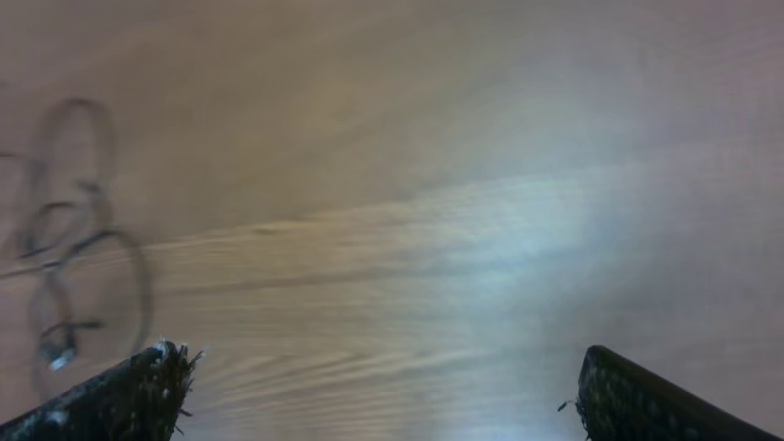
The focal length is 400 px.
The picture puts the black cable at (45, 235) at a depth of 68.3 centimeters.
